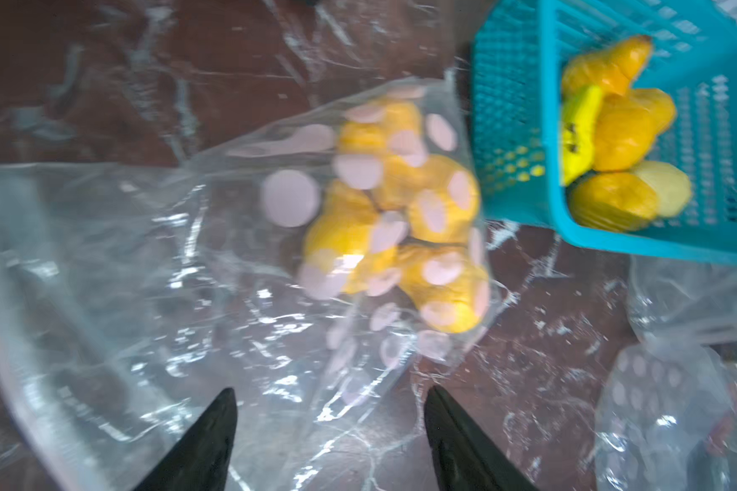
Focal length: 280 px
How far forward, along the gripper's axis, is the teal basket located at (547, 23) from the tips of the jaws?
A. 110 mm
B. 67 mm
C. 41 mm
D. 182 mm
D
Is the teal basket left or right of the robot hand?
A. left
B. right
B
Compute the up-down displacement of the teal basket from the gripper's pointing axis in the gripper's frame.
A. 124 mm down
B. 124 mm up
B
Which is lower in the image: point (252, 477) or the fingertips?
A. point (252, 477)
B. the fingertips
A
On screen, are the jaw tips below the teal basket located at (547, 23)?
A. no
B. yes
B
